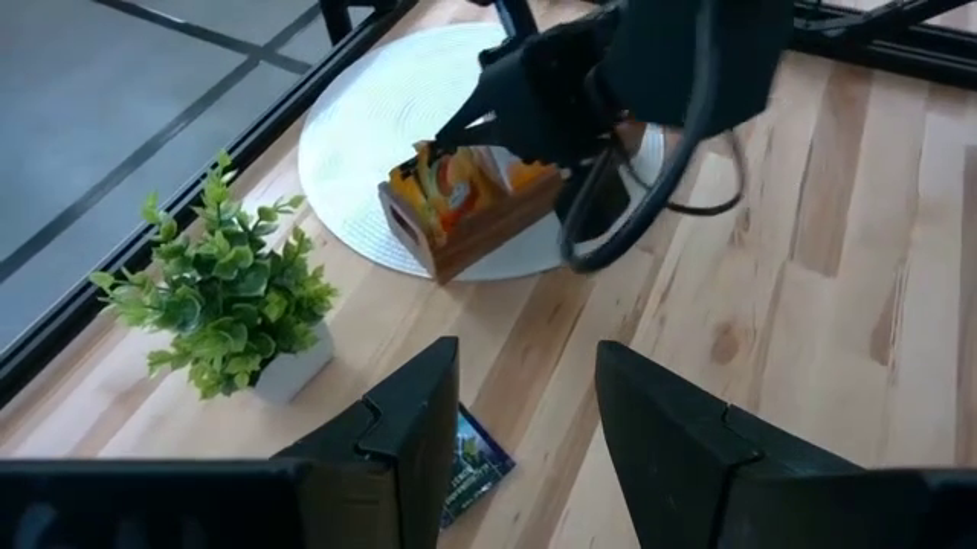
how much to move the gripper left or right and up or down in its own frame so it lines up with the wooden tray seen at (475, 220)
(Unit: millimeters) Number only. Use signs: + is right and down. [-24, 36]
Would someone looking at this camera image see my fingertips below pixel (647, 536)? no
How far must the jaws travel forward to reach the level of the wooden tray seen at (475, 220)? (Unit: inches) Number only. 11.4
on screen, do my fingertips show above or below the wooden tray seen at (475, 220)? below
